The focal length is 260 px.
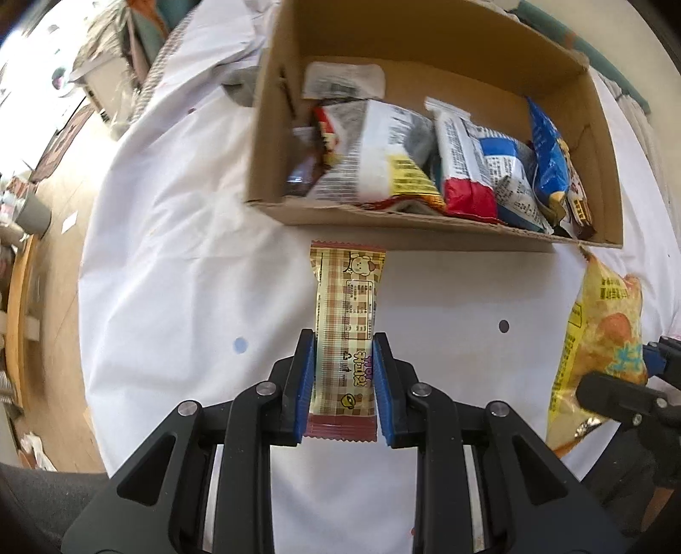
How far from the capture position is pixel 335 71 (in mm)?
186

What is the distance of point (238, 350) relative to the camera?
15.9 cm

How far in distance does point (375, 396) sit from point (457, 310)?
0.10 m

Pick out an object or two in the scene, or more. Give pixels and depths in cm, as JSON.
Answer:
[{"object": "white cloth", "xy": [178, 255], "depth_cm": 17.3}, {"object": "checked wafer bar", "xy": [347, 324], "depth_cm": 11.4}, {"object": "cardboard box", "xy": [425, 221], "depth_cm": 12.3}]

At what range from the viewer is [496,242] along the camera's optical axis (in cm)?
19.6

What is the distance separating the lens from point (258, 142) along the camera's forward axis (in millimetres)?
105

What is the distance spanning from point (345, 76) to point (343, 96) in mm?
24

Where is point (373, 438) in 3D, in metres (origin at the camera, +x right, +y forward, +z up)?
(0.014, 0.103, -0.076)

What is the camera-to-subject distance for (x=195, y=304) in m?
0.16

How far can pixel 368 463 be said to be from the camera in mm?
140

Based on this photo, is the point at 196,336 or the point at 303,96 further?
the point at 303,96

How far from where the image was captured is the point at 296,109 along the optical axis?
7.31 inches

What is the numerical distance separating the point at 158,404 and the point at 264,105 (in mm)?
205

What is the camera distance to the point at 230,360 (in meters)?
0.16

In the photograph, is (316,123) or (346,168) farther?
(316,123)

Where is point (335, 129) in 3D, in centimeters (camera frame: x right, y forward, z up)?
(-0.5, 16.7, 10.2)

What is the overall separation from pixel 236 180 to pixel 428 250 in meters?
0.17

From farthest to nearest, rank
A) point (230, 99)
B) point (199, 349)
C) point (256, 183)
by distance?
1. point (230, 99)
2. point (199, 349)
3. point (256, 183)
